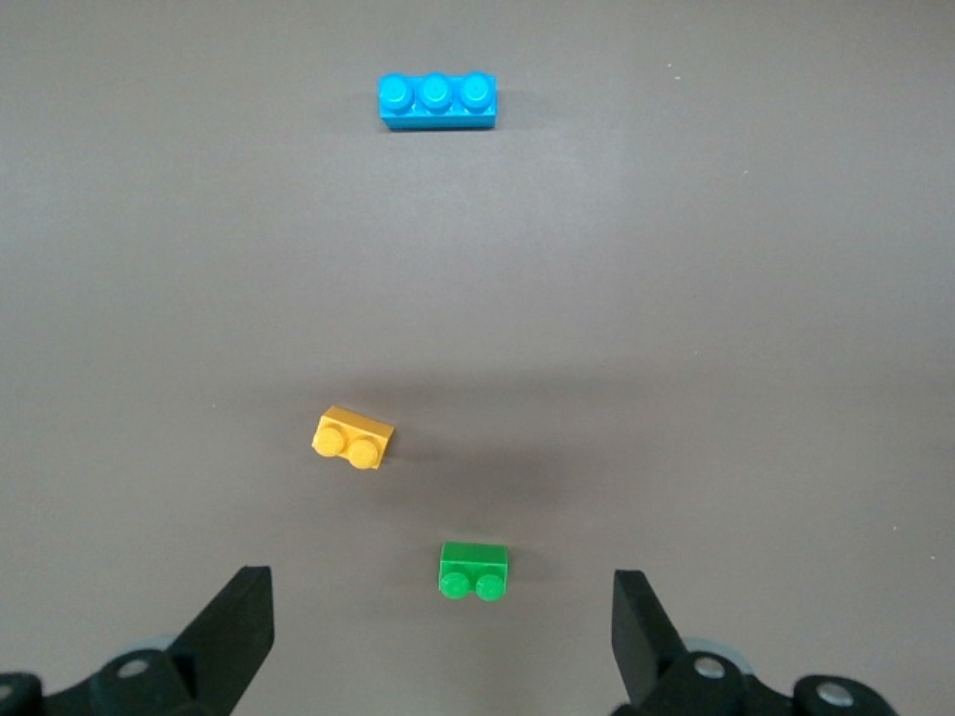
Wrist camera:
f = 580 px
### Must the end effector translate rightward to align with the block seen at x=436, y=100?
No

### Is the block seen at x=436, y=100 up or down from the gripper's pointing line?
Up

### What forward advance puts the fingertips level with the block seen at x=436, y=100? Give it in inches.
12.3 inches

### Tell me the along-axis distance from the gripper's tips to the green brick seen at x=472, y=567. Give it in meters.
0.355 meters

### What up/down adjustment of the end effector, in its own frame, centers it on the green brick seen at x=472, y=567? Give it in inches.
Down: 6.2 inches

